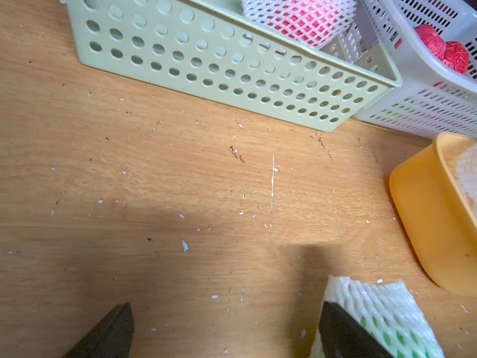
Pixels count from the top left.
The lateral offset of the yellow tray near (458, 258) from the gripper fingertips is 217 mm to the right.
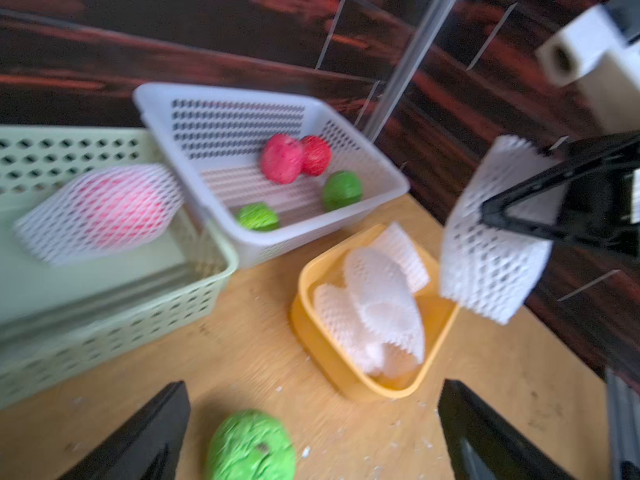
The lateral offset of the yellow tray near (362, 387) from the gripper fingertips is 50 mm to the right.
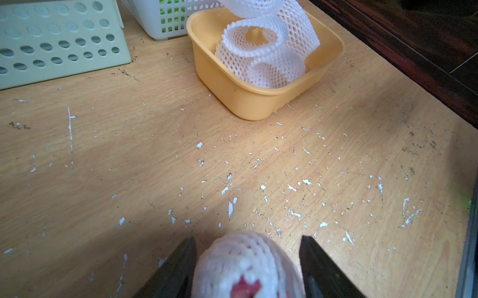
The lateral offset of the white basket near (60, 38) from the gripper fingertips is 193 mm to the left.
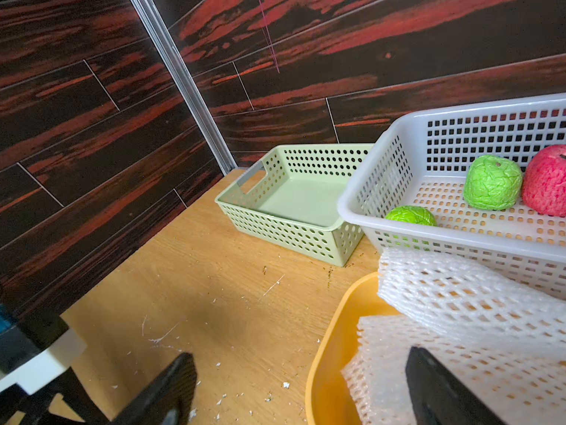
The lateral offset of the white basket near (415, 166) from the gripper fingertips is 206 mm to the right.
